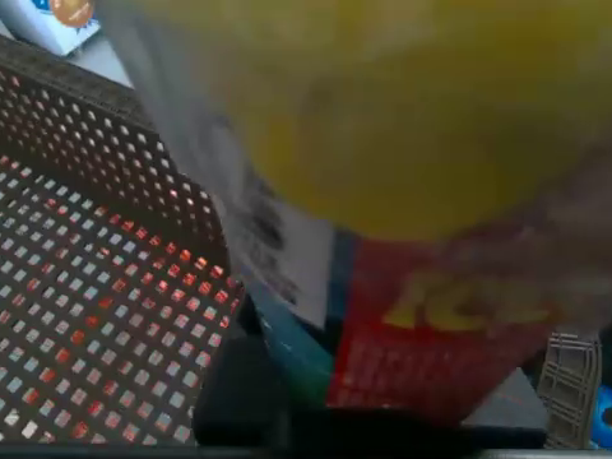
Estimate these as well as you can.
* **the spot at pixel (140,128) depth from viewpoint:** 21 cm.
* **3D distance between the spot at pixel (107,145) and the spot at pixel (97,247):** 6 cm.
* **direct distance the spot at pixel (15,279)–the spot at pixel (56,147):** 8 cm.
